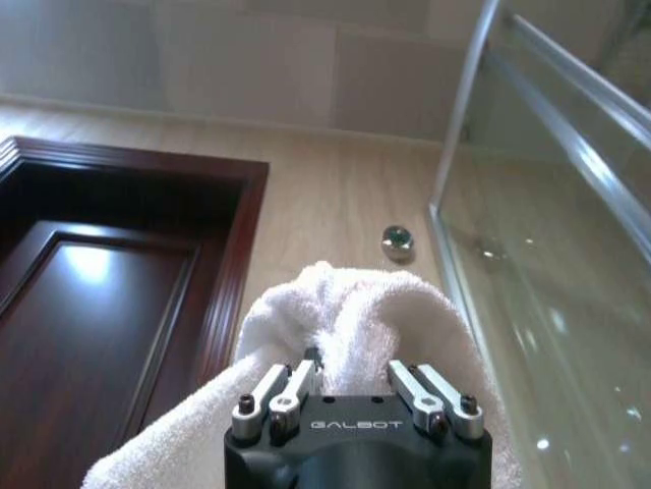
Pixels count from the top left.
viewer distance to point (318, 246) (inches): 37
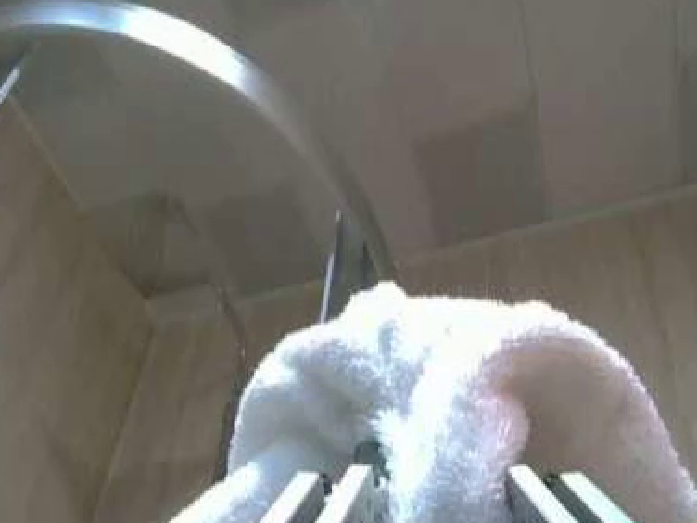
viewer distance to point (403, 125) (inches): 61
